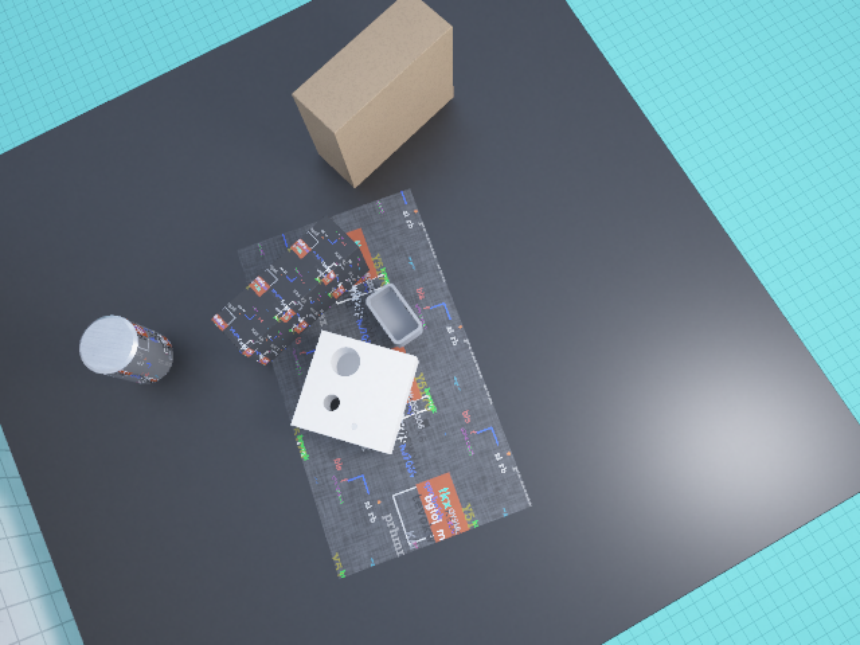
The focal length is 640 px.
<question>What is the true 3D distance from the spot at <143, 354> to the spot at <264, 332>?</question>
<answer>About 161 millimetres</answer>
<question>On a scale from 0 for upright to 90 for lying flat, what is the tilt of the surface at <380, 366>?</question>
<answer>About 90°</answer>
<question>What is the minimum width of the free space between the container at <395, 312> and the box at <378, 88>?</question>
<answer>About 162 millimetres</answer>
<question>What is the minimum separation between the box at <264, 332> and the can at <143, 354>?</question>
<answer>About 92 millimetres</answer>
